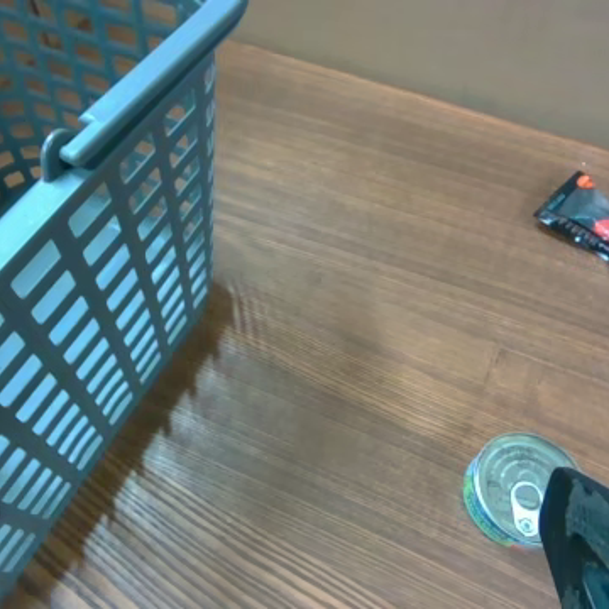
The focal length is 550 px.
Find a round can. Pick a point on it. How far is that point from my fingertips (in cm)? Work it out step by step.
Where the fingertips would meet: pixel (262, 500), depth: about 9.5 cm
Round can: pixel (513, 466), depth: about 37.6 cm
Forward = object depth - fingertip depth = 37.6 - 9.5 = 28.1 cm
Right of the fingertips: about 17.0 cm
Down from the fingertips: about 7.7 cm
Straight-line distance = sqrt(forward^2 + right^2 + down^2) = sqrt(28.1^2 + 17.0^2 + 7.7^2) = 33.7 cm
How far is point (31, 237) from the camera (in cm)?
19.0
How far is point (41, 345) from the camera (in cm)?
25.4
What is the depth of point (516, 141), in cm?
58.9
